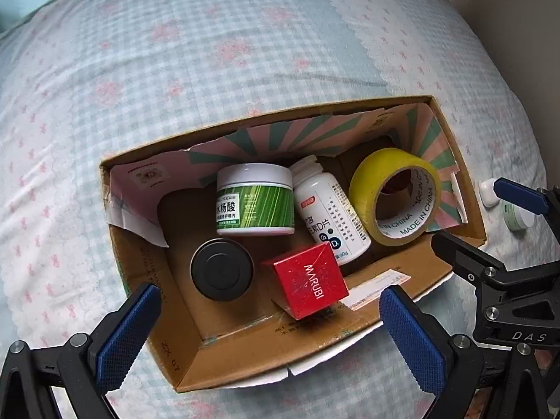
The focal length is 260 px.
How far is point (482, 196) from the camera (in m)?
0.317
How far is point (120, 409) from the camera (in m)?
0.199
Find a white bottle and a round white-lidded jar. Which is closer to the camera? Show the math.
White bottle: pixel (324, 206), depth ≈ 23.0 cm
Round white-lidded jar: pixel (253, 204), depth ≈ 19.7 cm
Depths: 19.7 < 23.0
Closer: round white-lidded jar
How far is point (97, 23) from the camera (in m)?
0.262
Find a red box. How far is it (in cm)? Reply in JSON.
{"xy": [305, 280], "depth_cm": 16.0}
